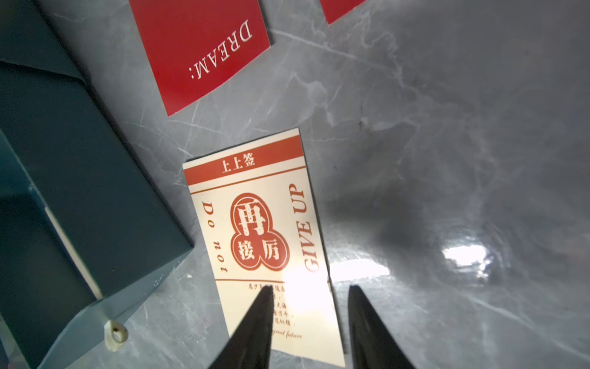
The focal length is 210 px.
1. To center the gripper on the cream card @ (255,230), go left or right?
left
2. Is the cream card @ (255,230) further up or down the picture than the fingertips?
up
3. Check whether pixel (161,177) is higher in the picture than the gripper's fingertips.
yes
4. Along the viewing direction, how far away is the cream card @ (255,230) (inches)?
5.7 inches
